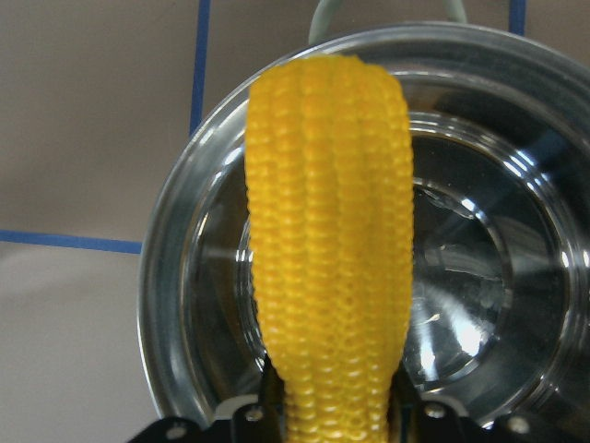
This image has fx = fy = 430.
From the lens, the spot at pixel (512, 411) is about 25 centimetres away.
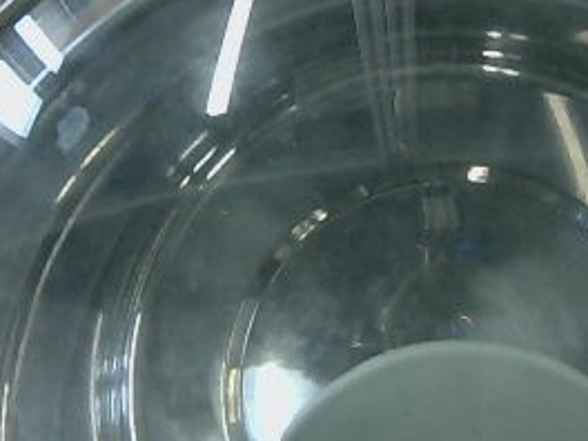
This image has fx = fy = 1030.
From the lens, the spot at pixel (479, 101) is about 24 centimetres away.
